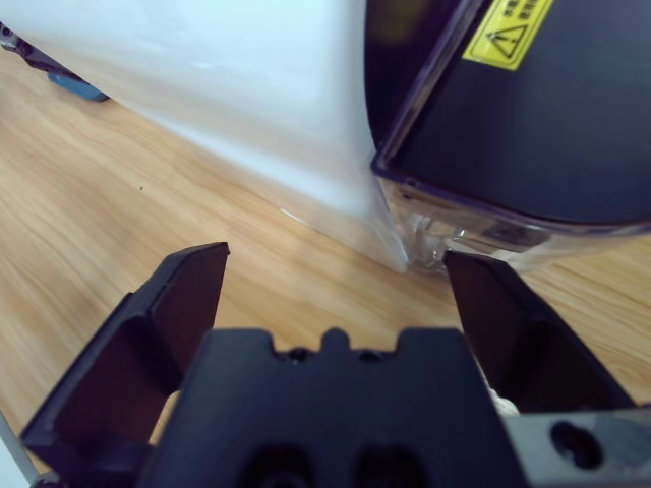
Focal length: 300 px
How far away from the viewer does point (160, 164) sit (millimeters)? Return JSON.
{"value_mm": 325}
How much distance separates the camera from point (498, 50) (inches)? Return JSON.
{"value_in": 2.7}
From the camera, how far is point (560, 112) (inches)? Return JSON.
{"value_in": 2.4}
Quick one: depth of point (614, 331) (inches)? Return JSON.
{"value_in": 7.2}
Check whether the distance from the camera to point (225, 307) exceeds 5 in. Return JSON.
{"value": true}
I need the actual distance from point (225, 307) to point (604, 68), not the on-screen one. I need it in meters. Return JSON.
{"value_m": 0.274}
